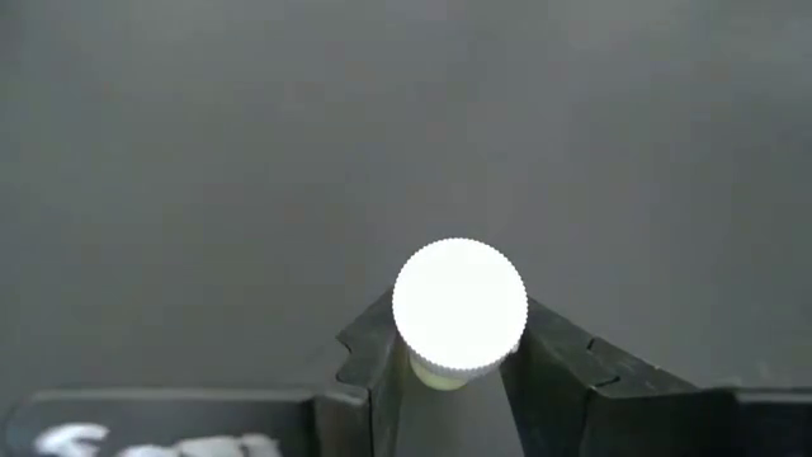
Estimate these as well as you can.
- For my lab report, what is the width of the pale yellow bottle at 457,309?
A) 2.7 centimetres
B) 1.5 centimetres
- A)
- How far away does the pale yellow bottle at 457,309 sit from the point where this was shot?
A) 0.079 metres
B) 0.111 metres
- A)
